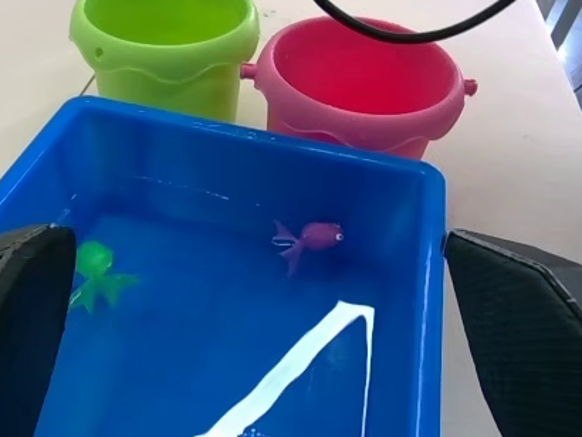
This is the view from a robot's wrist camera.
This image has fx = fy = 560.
Q: Point x=558, y=141 is it farther from camera than point x=216, y=395?
A: yes
Q: Point x=271, y=121 is it farther from camera than point x=0, y=185?
A: yes
Q: Point x=376, y=168 is it farther from camera than point x=256, y=26?
A: no
Q: how far away is point x=30, y=187 from the camera in this shot
Tell me briefly.
A: Roughly 260 mm.
